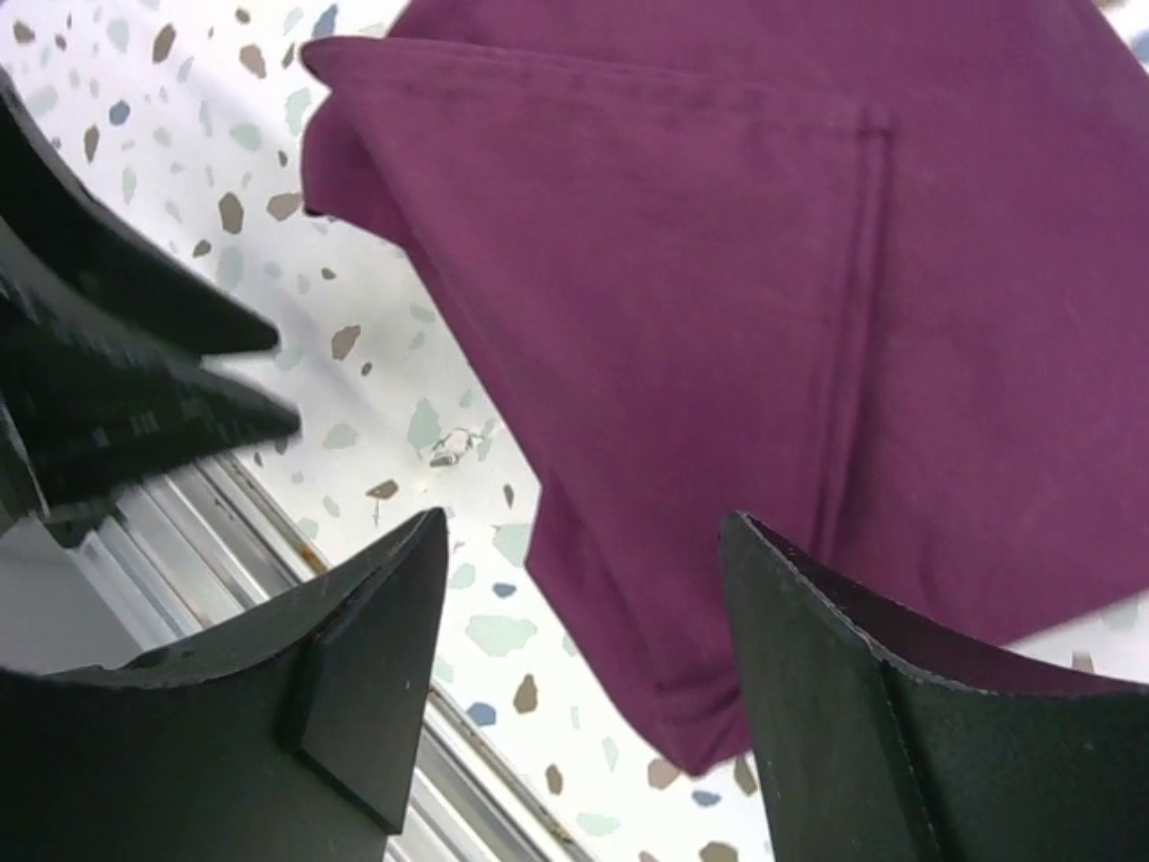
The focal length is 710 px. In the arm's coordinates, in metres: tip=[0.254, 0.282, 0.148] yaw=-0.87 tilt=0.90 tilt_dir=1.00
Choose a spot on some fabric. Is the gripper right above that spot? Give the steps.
Fabric: at (783, 261)
Going straight down, the gripper lands at: (656, 498)
Gap right in the image ≈ 0.036 m
Gap up in the image ≈ 0.066 m
Image right, in the arm's axes = (cos(yaw), sin(yaw)) = (cos(-0.87), sin(-0.87)) = (0.645, -0.764)
Image up, in the arm's axes = (-sin(yaw), cos(yaw)) = (0.764, 0.645)
Move = gap right × image right + gap up × image up = 0.036 × (0.645, -0.764) + 0.066 × (0.764, 0.645) = (0.074, 0.015) m
Target = tip + move = (0.254, 0.282) + (0.074, 0.015) = (0.328, 0.297) m
Length of the move = √(0.074² + 0.015²) = 0.076 m
Lined up (within 0.02 m)? 0.076 ≥ 0.02, so no
